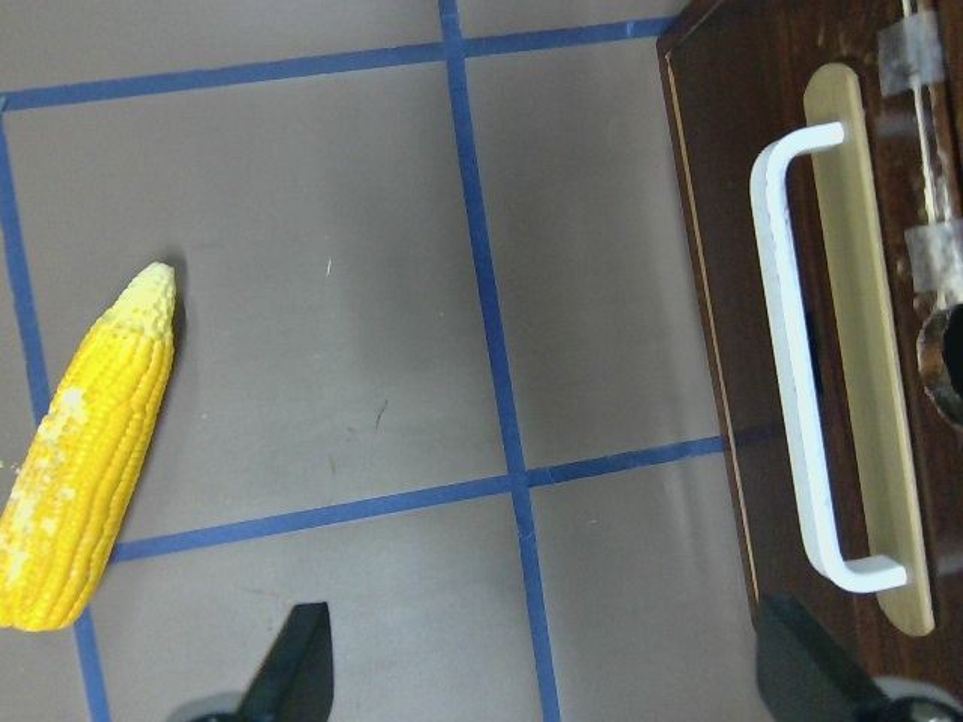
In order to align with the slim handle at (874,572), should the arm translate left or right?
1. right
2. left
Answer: 1
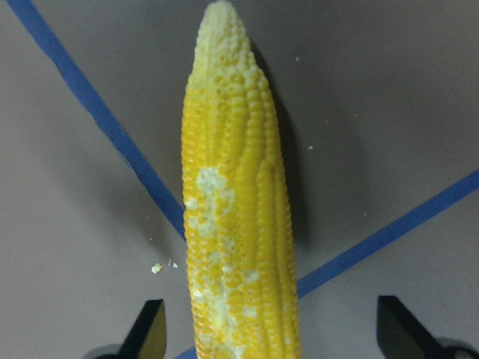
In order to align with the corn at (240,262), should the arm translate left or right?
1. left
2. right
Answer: 1
